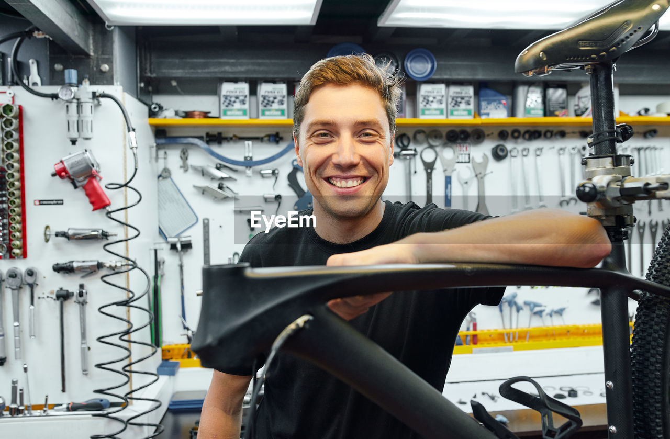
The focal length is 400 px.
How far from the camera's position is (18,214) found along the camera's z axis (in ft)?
6.19

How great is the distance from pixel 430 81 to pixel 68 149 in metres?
1.95

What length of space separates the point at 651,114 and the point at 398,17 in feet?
6.14

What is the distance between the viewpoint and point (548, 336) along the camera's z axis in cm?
250

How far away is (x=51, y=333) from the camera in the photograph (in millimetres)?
1943

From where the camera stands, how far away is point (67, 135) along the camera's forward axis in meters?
1.86

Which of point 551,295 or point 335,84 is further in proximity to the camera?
point 551,295

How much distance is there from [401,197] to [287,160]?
75 cm

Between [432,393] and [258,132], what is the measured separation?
7.31 feet

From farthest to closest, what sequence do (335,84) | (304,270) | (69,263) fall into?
1. (69,263)
2. (335,84)
3. (304,270)

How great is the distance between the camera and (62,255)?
1.92 m

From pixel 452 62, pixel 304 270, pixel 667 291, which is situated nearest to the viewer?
pixel 304 270

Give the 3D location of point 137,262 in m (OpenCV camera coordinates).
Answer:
(-0.98, 0.22, 2.00)

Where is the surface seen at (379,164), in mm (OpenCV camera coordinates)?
(104, -131, 951)

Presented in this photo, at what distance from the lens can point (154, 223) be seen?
2.30 m

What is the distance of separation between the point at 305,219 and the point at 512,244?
691 mm

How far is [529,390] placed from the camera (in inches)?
77.5

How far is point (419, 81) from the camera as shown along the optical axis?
2389 mm

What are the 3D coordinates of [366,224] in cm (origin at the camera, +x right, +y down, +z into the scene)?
(8, 1, 101)

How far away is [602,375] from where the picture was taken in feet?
7.54

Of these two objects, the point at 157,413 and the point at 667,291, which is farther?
the point at 157,413

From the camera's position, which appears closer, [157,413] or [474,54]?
[157,413]

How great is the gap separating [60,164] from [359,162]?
1.57 meters
